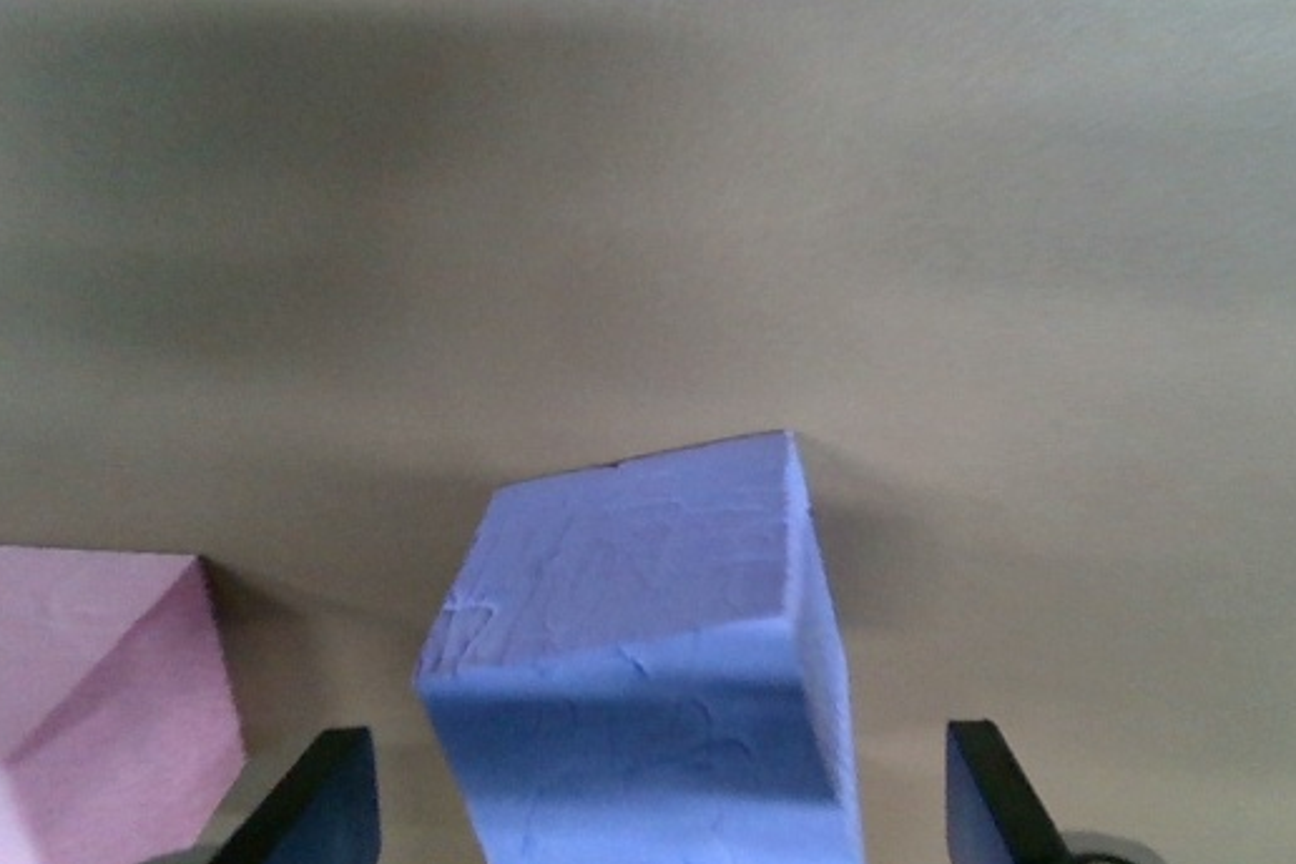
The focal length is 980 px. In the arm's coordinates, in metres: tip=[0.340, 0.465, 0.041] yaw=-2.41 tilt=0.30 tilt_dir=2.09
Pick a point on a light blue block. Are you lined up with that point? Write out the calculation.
Light blue block: pixel (631, 674)
Going straight down, the gripper lands at: (665, 736)
Error right in the picture: about -0.001 m
Error up in the picture: about 0.029 m
Picture right, in the arm's axes = (cos(yaw), sin(yaw)) = (cos(-2.41), sin(-2.41)) = (-0.744, -0.668)
Picture up, in the arm's axes = (-sin(yaw), cos(yaw)) = (0.668, -0.744)
Move = error right * picture right + error up * picture up = -0.001 * (-0.744, -0.668) + 0.029 * (0.668, -0.744) = (0.020, -0.021) m
New position = tip + move = (0.340, 0.465) + (0.020, -0.021) = (0.360, 0.444) m
Length of the move = sqrt(0.020^2 + (-0.021)^2) = 0.029 m
Lined up (within 0.02 m)? 0.029 >= 0.02, so no
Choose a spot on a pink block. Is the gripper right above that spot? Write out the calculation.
Pink block: pixel (79, 717)
Going straight down, the gripper lands at: (665, 736)
Error right in the picture: about -0.101 m
Error up in the picture: about 0.002 m
Picture right, in the arm's axes = (cos(yaw), sin(yaw)) = (cos(-2.41), sin(-2.41)) = (-0.744, -0.668)
Picture up, in the arm's axes = (-sin(yaw), cos(yaw)) = (0.668, -0.744)
Move = error right * picture right + error up * picture up = -0.101 * (-0.744, -0.668) + 0.002 * (0.668, -0.744) = (0.076, 0.066) m
New position = tip + move = (0.340, 0.465) + (0.076, 0.066) = (0.416, 0.531) m
Length of the move = sqrt(0.076^2 + 0.066^2) = 0.101 m
Lined up (within 0.02 m)? 0.101 >= 0.02, so no
